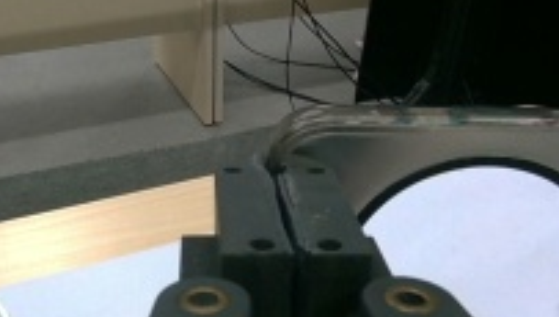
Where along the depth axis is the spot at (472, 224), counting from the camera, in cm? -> roughly 46.2cm
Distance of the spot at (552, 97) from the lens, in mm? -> roughly 1334mm
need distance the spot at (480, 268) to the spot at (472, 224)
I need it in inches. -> roughly 1.9in
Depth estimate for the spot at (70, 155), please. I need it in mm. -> roughly 1727mm
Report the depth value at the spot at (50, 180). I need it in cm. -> roughly 161.3cm
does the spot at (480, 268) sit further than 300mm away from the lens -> yes
